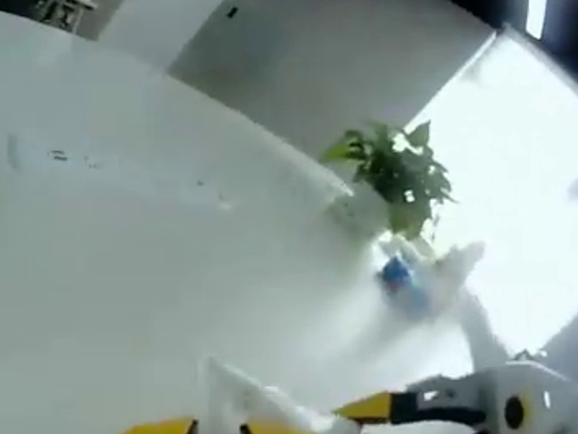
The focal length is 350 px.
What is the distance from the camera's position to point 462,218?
6.805ft

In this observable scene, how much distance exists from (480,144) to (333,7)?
60.42 inches

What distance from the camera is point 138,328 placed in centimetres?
18.9

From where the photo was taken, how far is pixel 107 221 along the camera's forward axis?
0.794 feet

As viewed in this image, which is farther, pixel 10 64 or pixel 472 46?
pixel 472 46

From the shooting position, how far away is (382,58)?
229.6 cm

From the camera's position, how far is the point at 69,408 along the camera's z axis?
117 mm

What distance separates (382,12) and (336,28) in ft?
1.311

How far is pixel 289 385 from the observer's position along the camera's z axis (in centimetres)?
25.4

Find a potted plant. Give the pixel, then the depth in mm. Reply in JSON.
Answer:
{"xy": [398, 172], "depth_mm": 904}

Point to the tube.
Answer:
(280, 408)

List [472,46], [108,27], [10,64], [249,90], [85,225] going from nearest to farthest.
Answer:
[85,225], [10,64], [108,27], [472,46], [249,90]

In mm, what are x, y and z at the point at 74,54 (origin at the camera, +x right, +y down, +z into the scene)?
(-381, -325, 511)

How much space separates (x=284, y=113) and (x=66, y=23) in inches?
68.99

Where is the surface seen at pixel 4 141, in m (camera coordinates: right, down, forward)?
(-0.230, -0.073, 0.212)

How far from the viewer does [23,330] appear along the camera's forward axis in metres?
0.128

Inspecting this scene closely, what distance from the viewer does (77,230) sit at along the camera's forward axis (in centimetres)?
21.1

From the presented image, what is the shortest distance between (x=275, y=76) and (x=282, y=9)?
0.687 meters

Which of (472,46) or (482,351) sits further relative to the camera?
(472,46)
